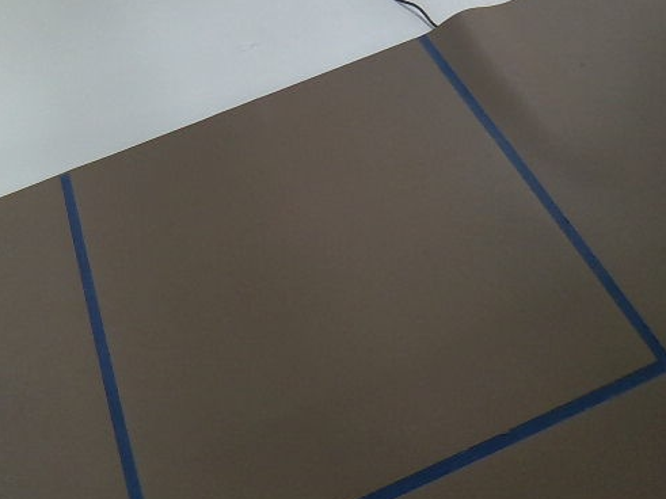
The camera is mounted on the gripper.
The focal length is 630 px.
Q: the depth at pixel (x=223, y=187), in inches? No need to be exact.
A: 24 inches
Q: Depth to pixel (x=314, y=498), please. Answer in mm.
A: 454 millimetres
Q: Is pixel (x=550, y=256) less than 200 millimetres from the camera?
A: no
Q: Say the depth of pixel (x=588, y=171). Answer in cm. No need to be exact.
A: 56 centimetres
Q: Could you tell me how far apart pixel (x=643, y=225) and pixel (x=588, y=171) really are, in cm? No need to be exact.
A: 7 centimetres
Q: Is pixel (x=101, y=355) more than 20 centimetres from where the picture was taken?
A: yes
